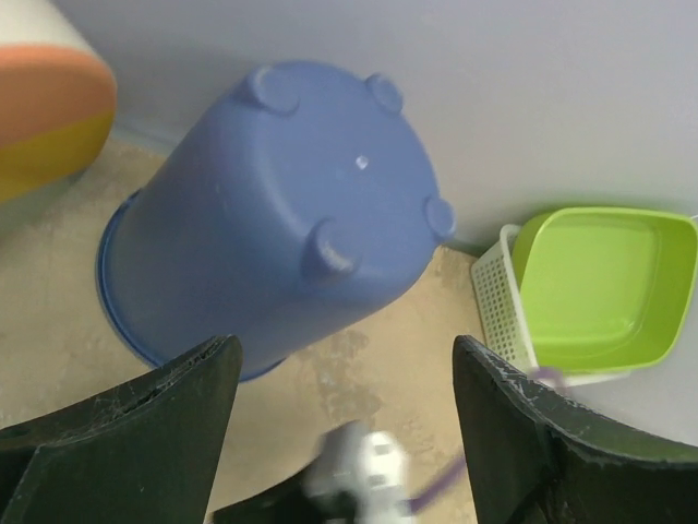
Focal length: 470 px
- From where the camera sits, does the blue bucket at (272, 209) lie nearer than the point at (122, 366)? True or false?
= True
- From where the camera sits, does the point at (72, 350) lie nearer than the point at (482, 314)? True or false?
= True
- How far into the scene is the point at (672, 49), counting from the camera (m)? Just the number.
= 0.451
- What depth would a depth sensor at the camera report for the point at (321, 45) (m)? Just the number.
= 0.438
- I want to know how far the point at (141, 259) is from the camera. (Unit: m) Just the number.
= 0.400
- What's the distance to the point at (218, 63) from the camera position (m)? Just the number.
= 0.458
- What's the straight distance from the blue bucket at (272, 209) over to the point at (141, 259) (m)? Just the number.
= 0.172
